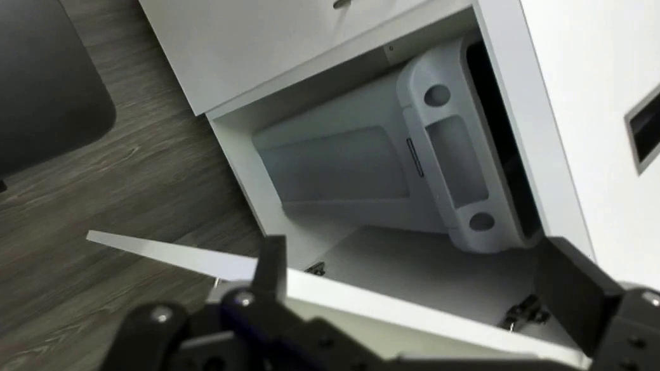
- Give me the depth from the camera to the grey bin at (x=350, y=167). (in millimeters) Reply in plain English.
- The estimated depth of the grey bin at (x=350, y=167) from the camera is 821 mm.
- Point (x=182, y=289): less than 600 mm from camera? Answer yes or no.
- No
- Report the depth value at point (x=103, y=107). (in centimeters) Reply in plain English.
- The distance between the lens and point (x=103, y=107) is 34.4 cm.
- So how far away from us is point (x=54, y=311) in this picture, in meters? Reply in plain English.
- Point (x=54, y=311) sits 1.088 m from the camera.
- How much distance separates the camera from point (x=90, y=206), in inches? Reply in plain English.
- Point (x=90, y=206) sits 44.5 in from the camera.
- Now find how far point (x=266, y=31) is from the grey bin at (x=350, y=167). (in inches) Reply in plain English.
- Taking depth into account, the grey bin at (x=350, y=167) and point (x=266, y=31) are 10.4 in apart.
